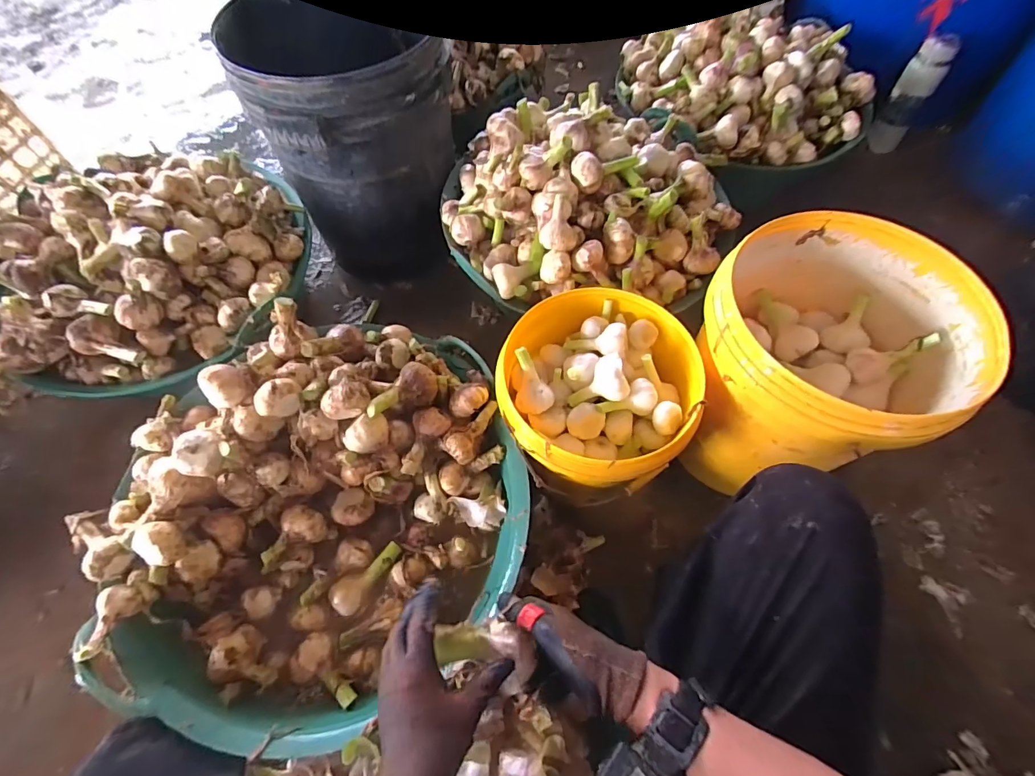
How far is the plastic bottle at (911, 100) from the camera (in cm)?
111.8
